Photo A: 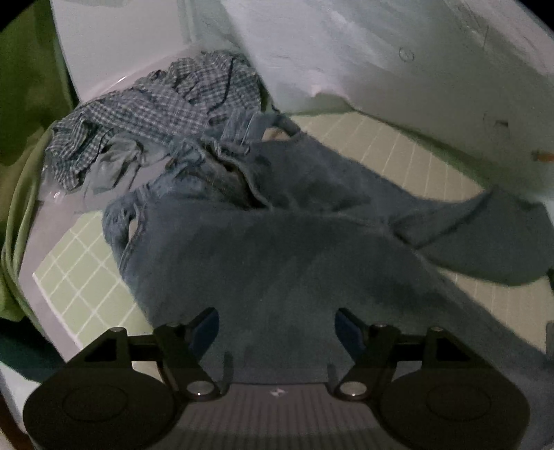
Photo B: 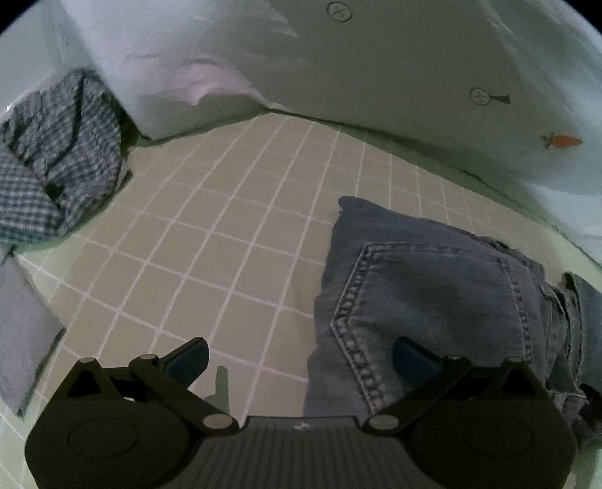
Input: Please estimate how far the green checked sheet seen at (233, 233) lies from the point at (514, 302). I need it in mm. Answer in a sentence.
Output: From the green checked sheet seen at (233, 233) to the point at (514, 302) it is 235 millimetres.
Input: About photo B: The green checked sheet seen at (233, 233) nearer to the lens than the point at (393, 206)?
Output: yes
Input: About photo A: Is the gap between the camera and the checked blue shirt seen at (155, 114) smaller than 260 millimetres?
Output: no
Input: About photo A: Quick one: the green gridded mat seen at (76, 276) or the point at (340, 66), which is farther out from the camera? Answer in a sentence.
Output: Of the two, the point at (340, 66) and the green gridded mat seen at (76, 276), the farther is the point at (340, 66).
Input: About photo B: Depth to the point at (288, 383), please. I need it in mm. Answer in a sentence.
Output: The z-distance from the camera to the point at (288, 383) is 174 millimetres.
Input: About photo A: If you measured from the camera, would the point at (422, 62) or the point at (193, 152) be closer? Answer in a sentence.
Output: Looking at the point at (422, 62) and the point at (193, 152), what sits nearer the lens is the point at (193, 152).
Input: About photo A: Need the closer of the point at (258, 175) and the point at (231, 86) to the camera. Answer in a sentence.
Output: When the point at (258, 175) and the point at (231, 86) are compared by distance to the camera, the closer is the point at (258, 175).
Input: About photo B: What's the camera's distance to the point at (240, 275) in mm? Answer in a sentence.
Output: The z-distance from the camera to the point at (240, 275) is 216 millimetres.
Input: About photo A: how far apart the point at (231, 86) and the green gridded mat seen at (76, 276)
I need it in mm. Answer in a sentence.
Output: Measured in 3D, the distance from the point at (231, 86) to the green gridded mat seen at (76, 276) is 398 millimetres.
